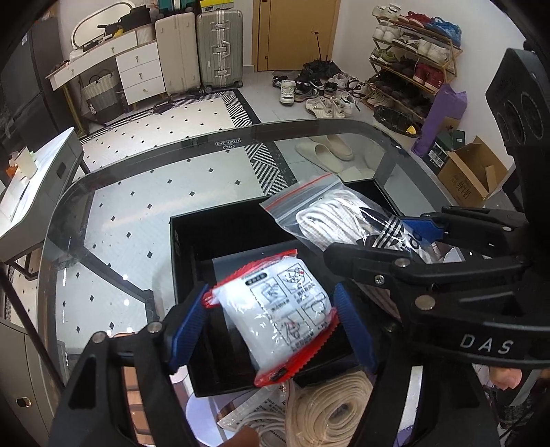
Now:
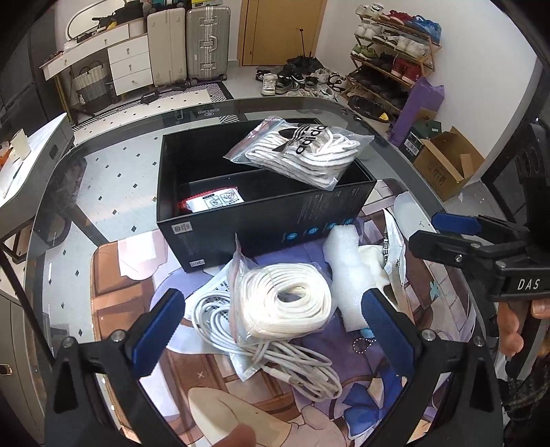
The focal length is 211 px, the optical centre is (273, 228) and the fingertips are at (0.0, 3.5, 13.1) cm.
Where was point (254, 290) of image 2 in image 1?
[304, 419]
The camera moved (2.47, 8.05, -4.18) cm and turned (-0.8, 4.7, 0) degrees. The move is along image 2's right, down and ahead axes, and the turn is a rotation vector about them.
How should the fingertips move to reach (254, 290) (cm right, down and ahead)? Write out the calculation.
In image 1: (304, 419)
Lens distortion: too large to triangulate
Estimated depth: about 13.7 cm
Right of the camera: about -1.3 cm
Down from the camera: about 4.2 cm
From the fingertips = (right, down, depth) - fingertips = (-1.3, 4.2, 13.7) - (0.0, 3.5, 13.1) = (-1.3, 0.7, 0.6) cm
Between the fingers? yes
